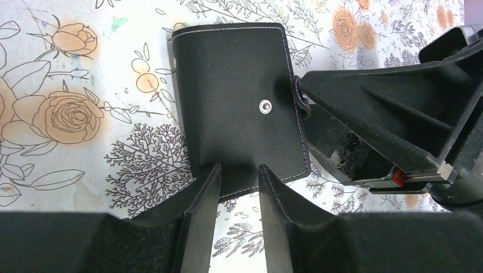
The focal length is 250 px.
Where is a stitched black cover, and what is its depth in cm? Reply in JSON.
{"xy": [233, 65], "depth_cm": 15.0}
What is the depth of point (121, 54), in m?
0.134
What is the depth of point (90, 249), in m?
0.030
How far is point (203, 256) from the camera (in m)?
0.089
